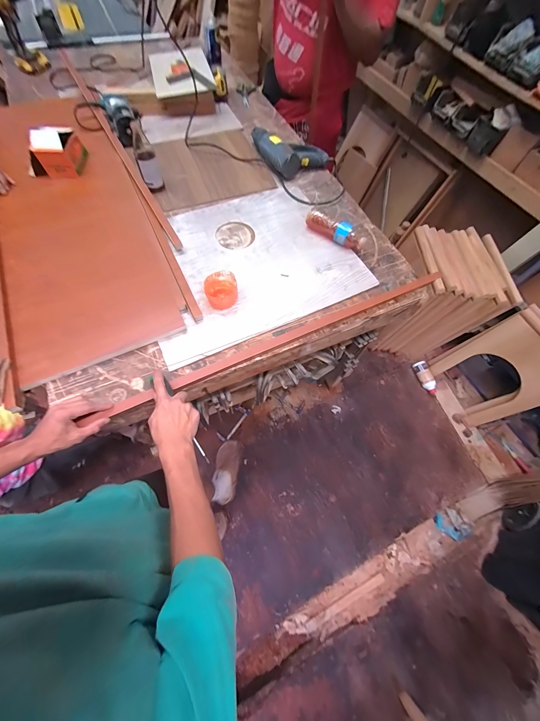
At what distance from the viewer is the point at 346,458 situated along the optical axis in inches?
53.46

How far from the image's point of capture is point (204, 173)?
2.964 feet

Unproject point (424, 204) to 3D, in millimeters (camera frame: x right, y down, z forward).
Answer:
(920, -927, 1619)

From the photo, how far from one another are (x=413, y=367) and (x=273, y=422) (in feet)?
2.77

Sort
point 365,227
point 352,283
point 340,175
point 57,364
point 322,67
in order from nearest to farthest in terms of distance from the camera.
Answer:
point 57,364
point 352,283
point 365,227
point 322,67
point 340,175

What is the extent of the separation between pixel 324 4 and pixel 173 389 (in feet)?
4.26

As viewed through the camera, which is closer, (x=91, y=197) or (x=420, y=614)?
(x=91, y=197)

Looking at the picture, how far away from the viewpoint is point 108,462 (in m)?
1.23

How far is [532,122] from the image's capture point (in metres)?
1.10

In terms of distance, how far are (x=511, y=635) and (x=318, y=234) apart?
177.6 centimetres

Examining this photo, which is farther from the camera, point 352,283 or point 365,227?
point 365,227

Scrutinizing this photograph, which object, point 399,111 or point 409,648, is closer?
point 409,648

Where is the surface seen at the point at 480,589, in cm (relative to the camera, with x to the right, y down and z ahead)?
(90.7, 98.4, 117.3)

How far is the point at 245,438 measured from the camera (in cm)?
135.9

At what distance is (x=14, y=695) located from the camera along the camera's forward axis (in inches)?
6.72

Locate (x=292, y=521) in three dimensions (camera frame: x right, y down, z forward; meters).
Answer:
(0.101, 0.728, 1.232)

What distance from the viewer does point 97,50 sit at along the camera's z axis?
1183 mm

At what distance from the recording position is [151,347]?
639 mm

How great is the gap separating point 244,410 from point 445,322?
107.4cm

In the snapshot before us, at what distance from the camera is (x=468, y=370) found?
60.22 inches

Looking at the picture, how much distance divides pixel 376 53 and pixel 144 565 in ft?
5.41

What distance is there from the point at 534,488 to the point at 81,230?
197.8 centimetres

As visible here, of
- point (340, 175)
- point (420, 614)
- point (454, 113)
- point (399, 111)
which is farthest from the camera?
point (340, 175)
